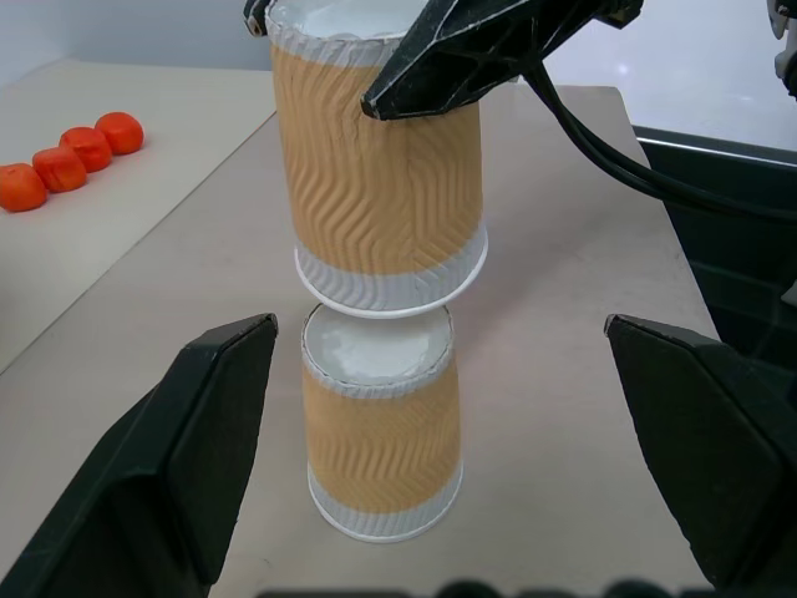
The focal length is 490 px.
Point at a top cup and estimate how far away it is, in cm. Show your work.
Location: (386, 193)
Opposite edges: (285, 165), (480, 140)
Apparent span = sqrt((480 - 285)**2 + (165 - 140)**2) = 197 px
Real span ~ 5.2 cm
Distance from the camera = focal length * real span / apparent span = 490 * 5.2 / 197 = 12.9 cm
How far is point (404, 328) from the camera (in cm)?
16.0
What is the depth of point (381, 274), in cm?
13.6
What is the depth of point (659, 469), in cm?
8.3
